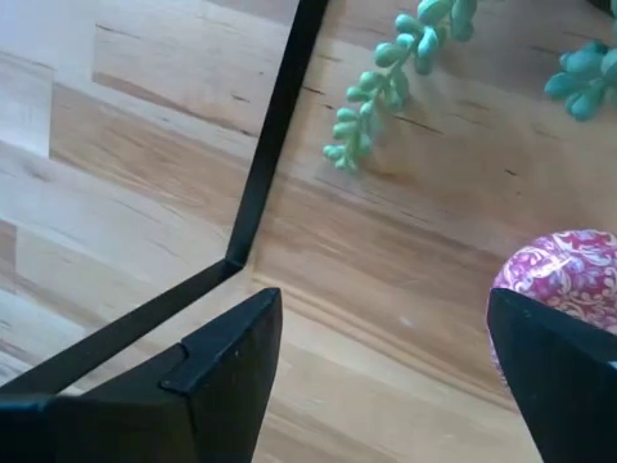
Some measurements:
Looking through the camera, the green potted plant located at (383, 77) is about 150 millimeters away.
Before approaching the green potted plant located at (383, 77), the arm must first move 0 millimeters left and 55 millimeters up.
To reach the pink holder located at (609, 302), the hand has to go right.
